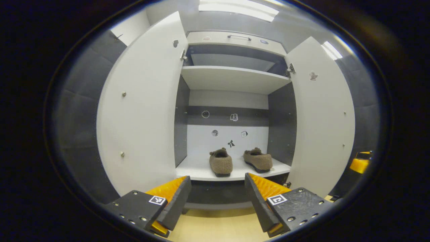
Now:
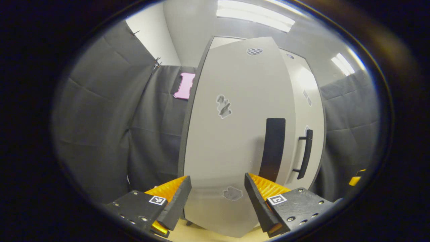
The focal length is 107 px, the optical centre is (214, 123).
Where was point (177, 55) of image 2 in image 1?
hidden
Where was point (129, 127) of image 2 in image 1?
hidden
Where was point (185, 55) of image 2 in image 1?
hidden
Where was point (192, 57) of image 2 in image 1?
hidden
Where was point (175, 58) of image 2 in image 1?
hidden
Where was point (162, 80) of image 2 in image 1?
hidden
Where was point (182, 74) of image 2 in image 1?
hidden
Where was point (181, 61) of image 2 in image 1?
hidden
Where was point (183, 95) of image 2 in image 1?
hidden
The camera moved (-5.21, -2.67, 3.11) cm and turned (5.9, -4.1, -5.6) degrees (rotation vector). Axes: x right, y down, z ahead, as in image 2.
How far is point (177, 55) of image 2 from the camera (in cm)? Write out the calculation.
In image 1: hidden, so can't triangulate
Estimated depth: about 236.6 cm
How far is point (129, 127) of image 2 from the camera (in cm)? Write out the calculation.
In image 1: hidden, so can't triangulate
Estimated depth: about 83.0 cm
